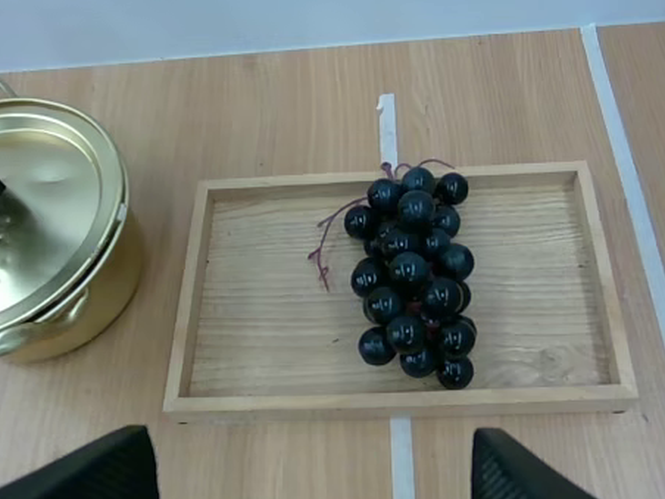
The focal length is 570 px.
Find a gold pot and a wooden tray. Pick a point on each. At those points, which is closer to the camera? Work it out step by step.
Gold pot: pixel (22, 286), depth: about 30.5 cm
Wooden tray: pixel (264, 351), depth: about 34.8 cm
Compare the depths: 30.5 < 34.8
Closer: gold pot
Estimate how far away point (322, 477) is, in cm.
32.0
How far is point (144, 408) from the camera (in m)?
0.346
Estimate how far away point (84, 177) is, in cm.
33.9
